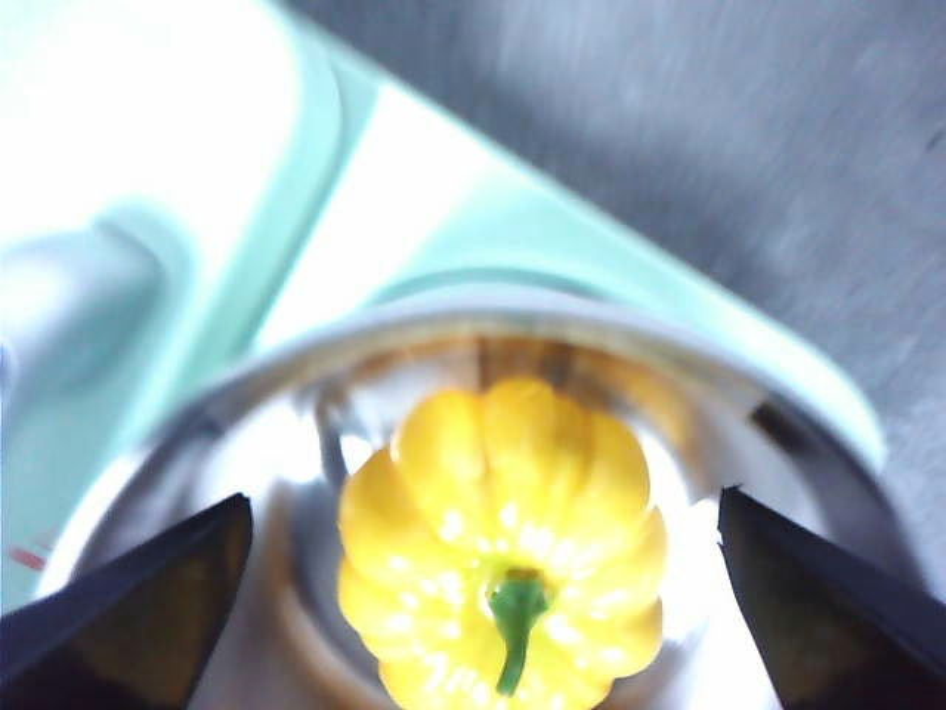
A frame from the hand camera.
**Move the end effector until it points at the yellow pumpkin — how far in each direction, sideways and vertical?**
0.1 inches to the right, 0.5 inches down

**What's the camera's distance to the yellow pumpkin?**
approx. 5.4 inches

